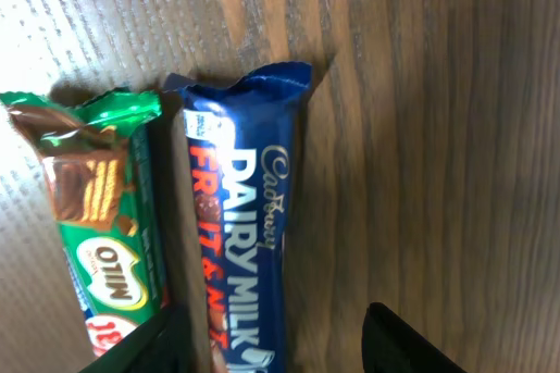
Based on the hand-eye camera, up or down to aim at the blue packet? Tell me briefly. -> Should be up.
how far sideways is the blue packet from the tool tip
Tell me briefly. -> Around 0.008 m left.
Tell me the along-axis distance from the gripper's tips to the blue packet. Tell me briefly. -> 0.024 m or so.
